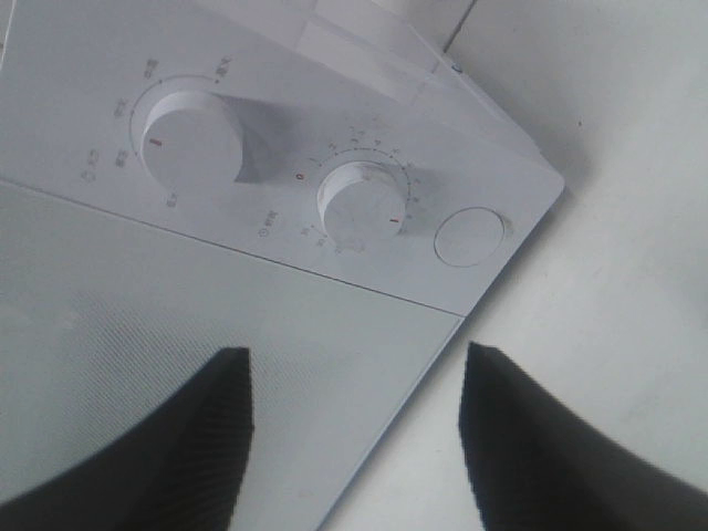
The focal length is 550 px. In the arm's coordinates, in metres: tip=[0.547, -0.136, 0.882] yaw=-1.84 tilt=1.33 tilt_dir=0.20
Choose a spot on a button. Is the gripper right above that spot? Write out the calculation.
Button: at (470, 238)
Spot straight below the gripper: right of the picture
Error right in the picture ≈ -0.054 m
Error up in the picture ≈ 0.122 m
Picture right, in the arm's axes = (cos(yaw), sin(yaw)) = (cos(-1.84), sin(-1.84)) = (-0.266, -0.964)
Picture up, in the arm's axes = (-sin(yaw), cos(yaw)) = (0.964, -0.266)
Move = error right × picture right + error up × picture up = -0.054 × (-0.266, -0.964) + 0.122 × (0.964, -0.266) = (0.132, 0.020) m
New position = tip + move = (0.547, -0.136) + (0.132, 0.020) = (0.679, -0.116) m
Length of the move = √(0.132² + 0.020²) = 0.134 m
Lined up (within 0.02 m)? 0.134 ≥ 0.02, so no
